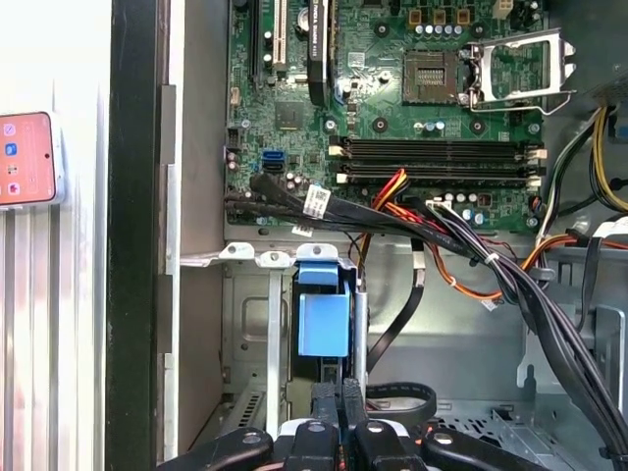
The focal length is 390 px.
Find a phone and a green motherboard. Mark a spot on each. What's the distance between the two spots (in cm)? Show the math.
Phone: at (31, 159), depth: about 31.9 cm
Green motherboard: at (393, 44), depth: about 30.1 cm
Difference in the image plane: about 30.8 cm
Depth difference = 31.9 - 30.1 = 1.8 cm
Straight-line distance = sqrt(difference in the image plane^2 + depth difference^2) = sqrt(30.8^2 + 1.8^2) = 30.9 cm
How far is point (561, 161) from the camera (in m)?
0.29
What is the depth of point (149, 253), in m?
0.15
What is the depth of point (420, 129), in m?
0.30
